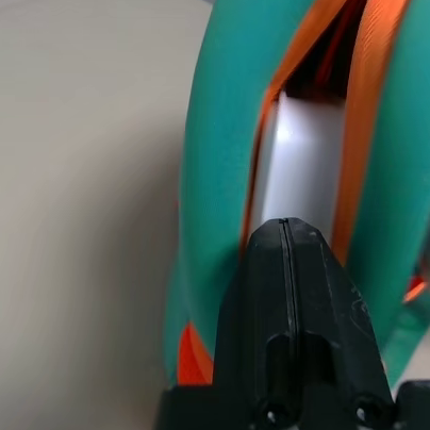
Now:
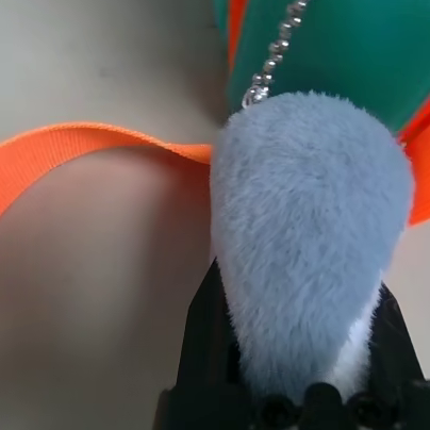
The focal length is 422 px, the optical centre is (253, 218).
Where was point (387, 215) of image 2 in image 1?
out of view
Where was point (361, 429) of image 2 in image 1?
on the gripper
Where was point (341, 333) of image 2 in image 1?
out of view
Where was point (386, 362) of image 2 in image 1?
on the gripper
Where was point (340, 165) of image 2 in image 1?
out of view
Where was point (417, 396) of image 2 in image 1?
on the gripper
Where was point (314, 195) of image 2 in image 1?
out of view
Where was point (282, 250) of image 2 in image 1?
out of view
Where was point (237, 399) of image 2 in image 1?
on the gripper
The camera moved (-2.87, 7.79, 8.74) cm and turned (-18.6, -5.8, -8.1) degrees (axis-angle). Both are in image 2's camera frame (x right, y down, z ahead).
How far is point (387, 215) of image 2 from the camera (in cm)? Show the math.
In image 1: out of view, so can't triangulate
Estimated depth ≈ 8.7 cm
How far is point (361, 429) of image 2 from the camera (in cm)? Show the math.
In image 1: it moves with the camera, so can't triangulate
Estimated depth ≈ 6.1 cm
